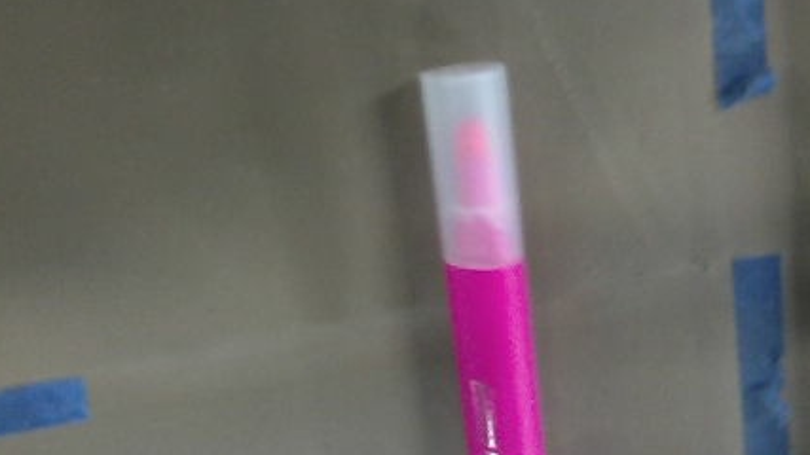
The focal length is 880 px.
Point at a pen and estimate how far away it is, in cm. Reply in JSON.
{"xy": [465, 99], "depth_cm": 16.1}
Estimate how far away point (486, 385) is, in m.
0.174
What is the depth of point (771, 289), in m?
0.181
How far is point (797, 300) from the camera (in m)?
0.182
